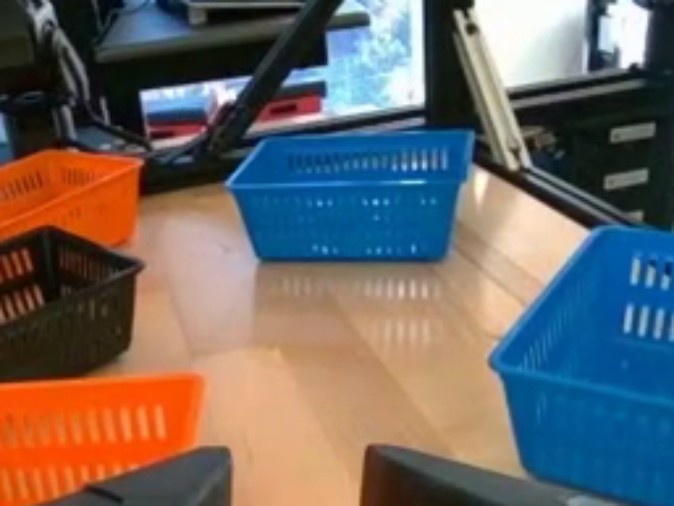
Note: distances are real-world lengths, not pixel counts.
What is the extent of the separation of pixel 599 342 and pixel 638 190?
1.672 feet

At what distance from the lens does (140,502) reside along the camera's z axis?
0.070 m

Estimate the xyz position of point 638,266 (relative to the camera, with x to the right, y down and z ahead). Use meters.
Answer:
(0.148, 0.008, 0.447)

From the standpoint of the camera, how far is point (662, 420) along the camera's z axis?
31.6 centimetres

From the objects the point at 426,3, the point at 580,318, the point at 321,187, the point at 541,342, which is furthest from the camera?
the point at 426,3

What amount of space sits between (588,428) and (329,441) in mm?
116

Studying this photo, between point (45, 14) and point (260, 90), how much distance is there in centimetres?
20.2

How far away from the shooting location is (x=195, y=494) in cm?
7.7

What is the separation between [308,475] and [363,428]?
4.3cm

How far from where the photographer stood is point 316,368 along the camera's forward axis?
45.4cm

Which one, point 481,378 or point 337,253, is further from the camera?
point 337,253

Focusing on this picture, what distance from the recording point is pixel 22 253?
0.510 meters

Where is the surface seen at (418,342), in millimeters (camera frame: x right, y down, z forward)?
(43, 50, 476)

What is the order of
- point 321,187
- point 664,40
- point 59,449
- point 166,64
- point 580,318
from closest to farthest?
1. point 59,449
2. point 580,318
3. point 321,187
4. point 664,40
5. point 166,64

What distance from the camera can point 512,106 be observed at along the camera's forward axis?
862 millimetres

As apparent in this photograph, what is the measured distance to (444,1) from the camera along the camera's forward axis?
0.788 metres

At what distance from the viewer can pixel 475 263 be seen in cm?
57.4

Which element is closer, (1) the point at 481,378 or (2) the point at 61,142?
(1) the point at 481,378

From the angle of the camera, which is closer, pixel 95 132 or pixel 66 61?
pixel 66 61

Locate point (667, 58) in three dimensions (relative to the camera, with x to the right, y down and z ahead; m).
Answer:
(0.318, -0.187, 0.902)

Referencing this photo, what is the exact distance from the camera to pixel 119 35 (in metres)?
1.374

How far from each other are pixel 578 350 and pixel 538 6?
3.155 meters

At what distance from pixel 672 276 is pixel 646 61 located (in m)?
0.534
